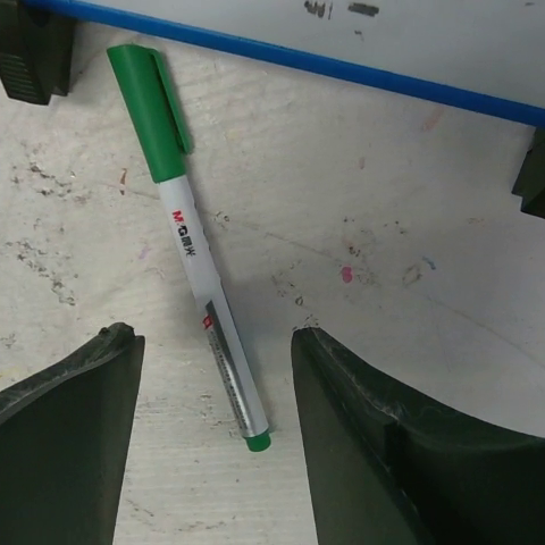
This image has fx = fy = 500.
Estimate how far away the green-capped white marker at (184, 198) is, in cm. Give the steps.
True size ≈ 14.2 cm
Edges: (131, 45), (269, 444)
Apparent size = √((269 - 131)² + (444 - 45)²) = 422 px
Depth = focal length · true size / apparent size = 500 · 14.2 / 422 = 16.8 cm
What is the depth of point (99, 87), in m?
0.157
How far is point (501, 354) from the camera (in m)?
0.161
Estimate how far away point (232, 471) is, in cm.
19.1
